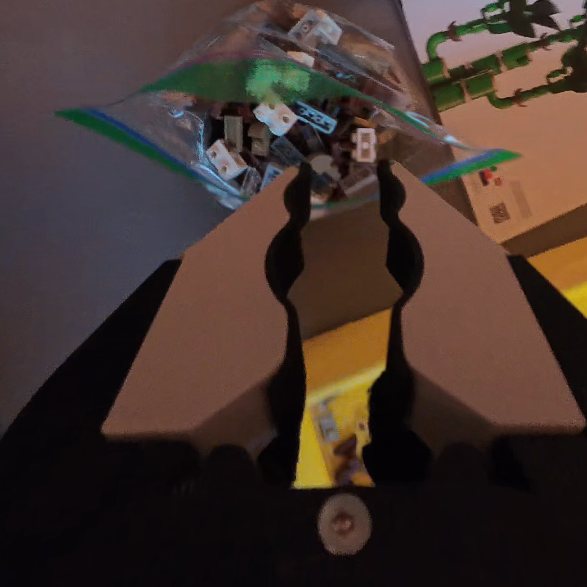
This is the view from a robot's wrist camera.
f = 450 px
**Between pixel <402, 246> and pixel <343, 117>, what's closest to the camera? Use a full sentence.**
Of pixel <402, 246> and pixel <343, 117>, the camera is closer to pixel <402, 246>.

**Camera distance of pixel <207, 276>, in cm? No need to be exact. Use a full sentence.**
From the lens, pixel <207, 276> is about 9 cm away.

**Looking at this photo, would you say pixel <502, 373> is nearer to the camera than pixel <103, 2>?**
Yes

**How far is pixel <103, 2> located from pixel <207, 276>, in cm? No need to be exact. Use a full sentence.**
The distance of pixel <103, 2> from pixel <207, 276> is about 21 cm.

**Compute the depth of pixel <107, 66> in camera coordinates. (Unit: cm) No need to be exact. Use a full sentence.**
By my estimate, pixel <107, 66> is 23 cm from the camera.

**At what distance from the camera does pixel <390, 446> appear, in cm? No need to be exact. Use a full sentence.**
Pixel <390, 446> is at a depth of 28 cm.

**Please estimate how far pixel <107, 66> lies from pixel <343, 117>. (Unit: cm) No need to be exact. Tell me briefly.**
Straight-line distance, pixel <107, 66> to pixel <343, 117>: 13 cm.

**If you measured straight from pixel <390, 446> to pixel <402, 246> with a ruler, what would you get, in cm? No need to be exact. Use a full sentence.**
The actual distance between pixel <390, 446> and pixel <402, 246> is close to 21 cm.

